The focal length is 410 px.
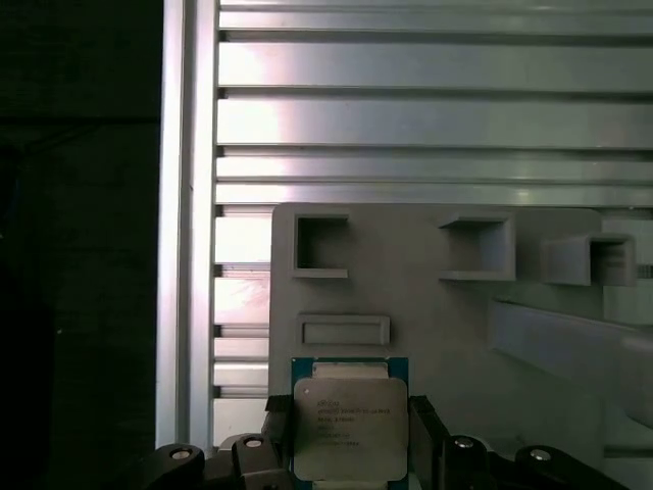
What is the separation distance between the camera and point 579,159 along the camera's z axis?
27.3cm

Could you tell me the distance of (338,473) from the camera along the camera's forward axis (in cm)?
14.8

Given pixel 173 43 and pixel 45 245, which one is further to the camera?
pixel 45 245

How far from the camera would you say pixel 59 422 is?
3.487 ft

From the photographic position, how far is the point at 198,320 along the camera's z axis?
0.267 m

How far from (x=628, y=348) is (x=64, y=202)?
1.269m

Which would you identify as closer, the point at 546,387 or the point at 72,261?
the point at 546,387

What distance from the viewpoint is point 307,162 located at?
0.272 meters

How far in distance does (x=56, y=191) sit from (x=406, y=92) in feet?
3.746

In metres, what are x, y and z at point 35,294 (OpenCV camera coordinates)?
(-0.781, 0.122, 1.082)

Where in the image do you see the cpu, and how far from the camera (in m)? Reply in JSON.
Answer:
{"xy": [349, 423], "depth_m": 0.150}

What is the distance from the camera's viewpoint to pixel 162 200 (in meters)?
0.268

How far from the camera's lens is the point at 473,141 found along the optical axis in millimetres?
272

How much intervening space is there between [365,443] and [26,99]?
136.9 centimetres

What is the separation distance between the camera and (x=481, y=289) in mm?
262

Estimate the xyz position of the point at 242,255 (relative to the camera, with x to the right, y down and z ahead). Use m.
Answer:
(-0.054, 0.004, 0.269)

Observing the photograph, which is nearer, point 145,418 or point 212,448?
point 212,448

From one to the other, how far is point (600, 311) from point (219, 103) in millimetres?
289
